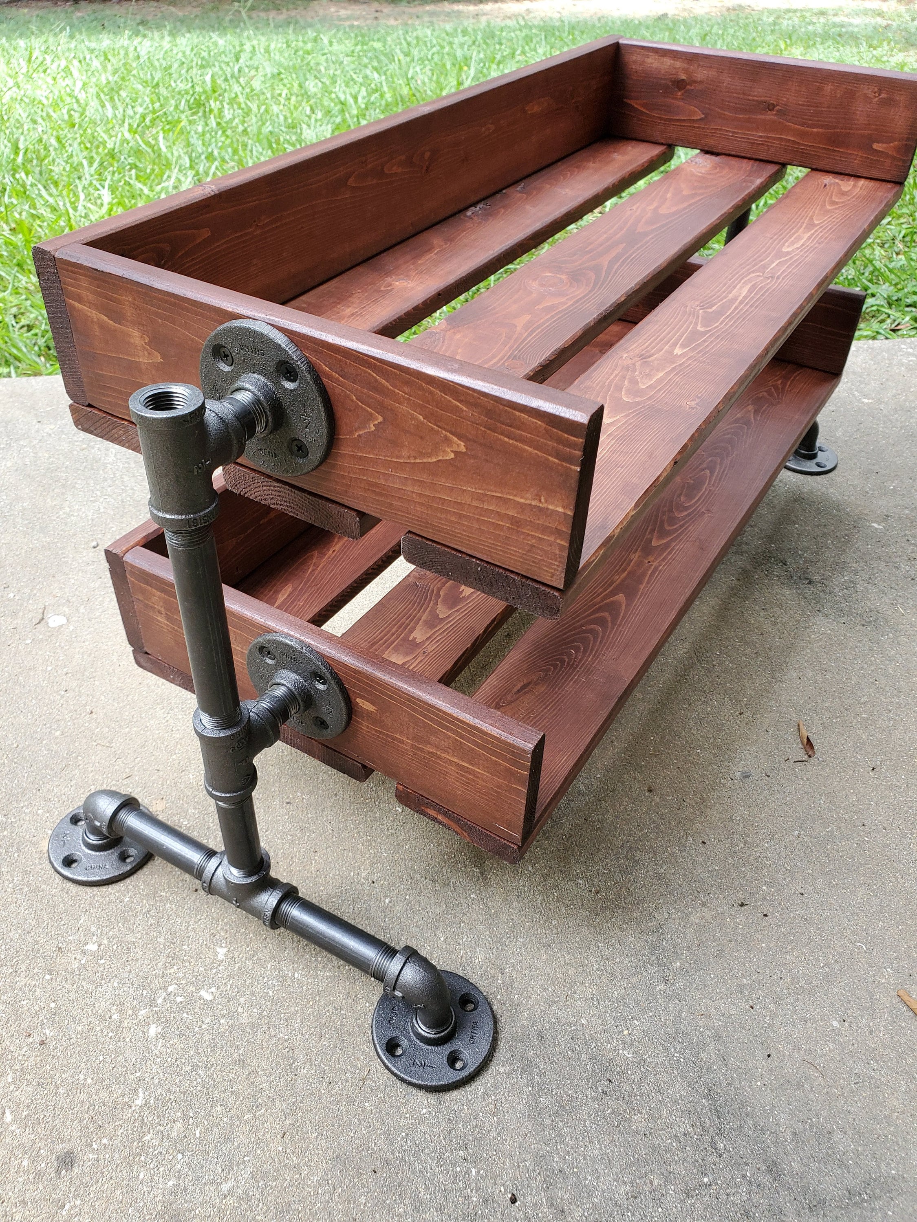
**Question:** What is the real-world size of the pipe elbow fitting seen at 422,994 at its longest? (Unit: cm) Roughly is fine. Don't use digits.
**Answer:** six centimetres

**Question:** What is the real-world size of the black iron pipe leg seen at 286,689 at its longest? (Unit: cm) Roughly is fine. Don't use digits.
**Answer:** forty-six centimetres

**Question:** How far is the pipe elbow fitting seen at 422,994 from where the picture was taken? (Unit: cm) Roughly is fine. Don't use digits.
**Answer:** ninety-two centimetres

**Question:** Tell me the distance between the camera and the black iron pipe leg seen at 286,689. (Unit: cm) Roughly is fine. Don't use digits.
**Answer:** ninety-two centimetres

